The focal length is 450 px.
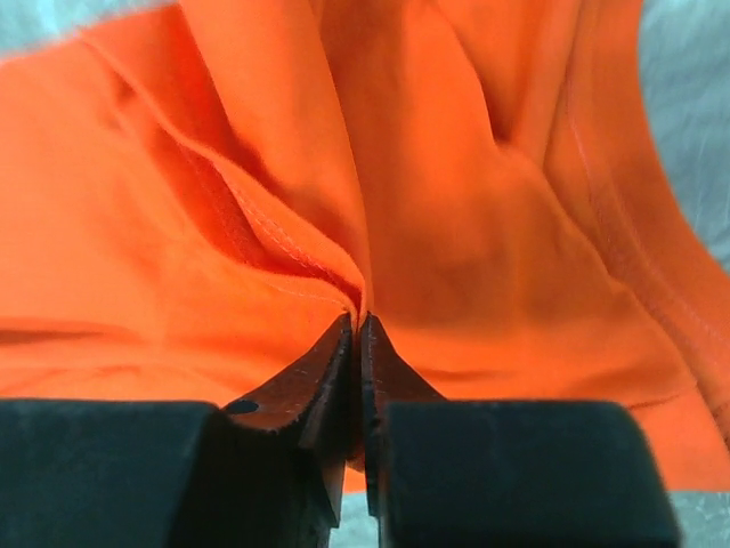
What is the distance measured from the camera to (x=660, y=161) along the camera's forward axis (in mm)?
154

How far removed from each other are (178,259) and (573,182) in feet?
0.489

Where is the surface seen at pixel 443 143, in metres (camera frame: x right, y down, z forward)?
(0.023, -0.043, 0.152)

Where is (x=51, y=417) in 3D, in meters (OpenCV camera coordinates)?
(-0.024, 0.011, 0.034)

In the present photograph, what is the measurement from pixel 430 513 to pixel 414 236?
136 millimetres

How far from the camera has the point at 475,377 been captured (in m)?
0.173

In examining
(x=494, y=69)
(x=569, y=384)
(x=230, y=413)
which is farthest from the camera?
(x=569, y=384)

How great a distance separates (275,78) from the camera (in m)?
0.134

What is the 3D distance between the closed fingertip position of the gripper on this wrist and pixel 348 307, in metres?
0.013

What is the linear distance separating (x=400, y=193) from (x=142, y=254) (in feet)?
0.343

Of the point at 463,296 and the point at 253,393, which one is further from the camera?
the point at 463,296

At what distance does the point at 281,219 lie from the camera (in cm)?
15.2

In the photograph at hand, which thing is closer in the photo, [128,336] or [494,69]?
[494,69]

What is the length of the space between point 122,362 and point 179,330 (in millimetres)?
34

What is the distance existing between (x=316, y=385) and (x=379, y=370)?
0.049ft

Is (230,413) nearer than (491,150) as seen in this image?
Yes

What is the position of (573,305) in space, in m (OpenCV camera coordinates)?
(0.073, 0.012, 0.163)

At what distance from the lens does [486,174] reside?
0.151 m

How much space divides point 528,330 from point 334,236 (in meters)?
0.079

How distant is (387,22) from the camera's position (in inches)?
5.71

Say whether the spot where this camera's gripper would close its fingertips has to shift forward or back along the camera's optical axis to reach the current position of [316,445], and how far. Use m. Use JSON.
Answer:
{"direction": "back", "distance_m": 0.083}

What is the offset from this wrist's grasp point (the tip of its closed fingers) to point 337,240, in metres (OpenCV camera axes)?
(-0.007, -0.029, 0.002)

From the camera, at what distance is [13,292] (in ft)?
0.618

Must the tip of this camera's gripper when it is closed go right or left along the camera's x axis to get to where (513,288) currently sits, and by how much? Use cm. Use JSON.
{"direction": "right", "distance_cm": 5.6}

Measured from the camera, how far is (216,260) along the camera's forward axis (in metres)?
0.170

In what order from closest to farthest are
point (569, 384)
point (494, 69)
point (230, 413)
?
point (230, 413), point (494, 69), point (569, 384)

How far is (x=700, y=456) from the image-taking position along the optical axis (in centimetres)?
16.6
